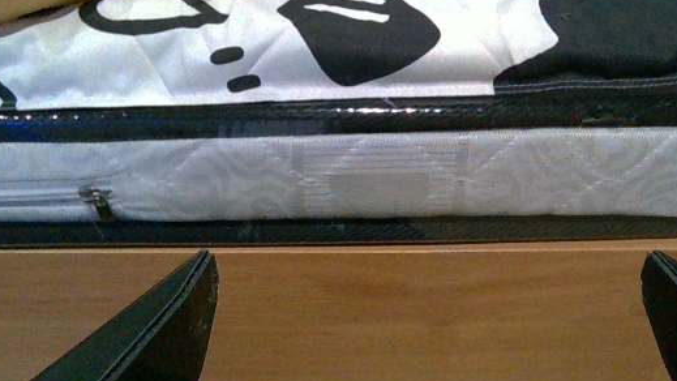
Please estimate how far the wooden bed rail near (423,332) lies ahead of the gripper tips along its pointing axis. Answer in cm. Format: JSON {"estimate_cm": 10.9}
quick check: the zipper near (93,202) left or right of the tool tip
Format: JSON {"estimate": "left"}
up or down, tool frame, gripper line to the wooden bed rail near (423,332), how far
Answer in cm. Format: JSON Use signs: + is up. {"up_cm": -14.2}
